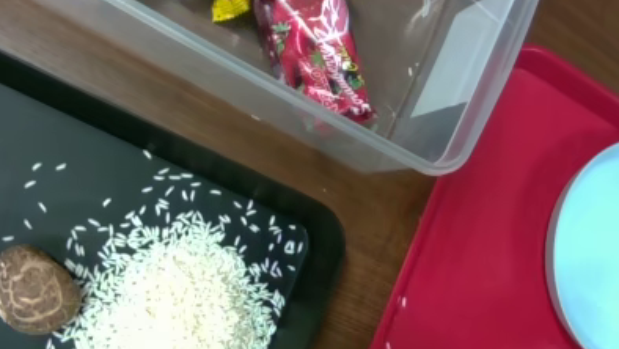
### Relative to the camera, is pixel (x=55, y=323) farther off than pixel (x=547, y=84)? (Y/N)
N

### Relative to the camera, is pixel (x=571, y=49) farther off than pixel (x=161, y=345)? (Y/N)
Y

### Relative to the camera, is pixel (x=173, y=175) farther off than pixel (x=594, y=96)? (Y/N)
N

### What is the distance between the camera and pixel (x=76, y=79)? Tell me briefly.
30.2 centimeters or so.

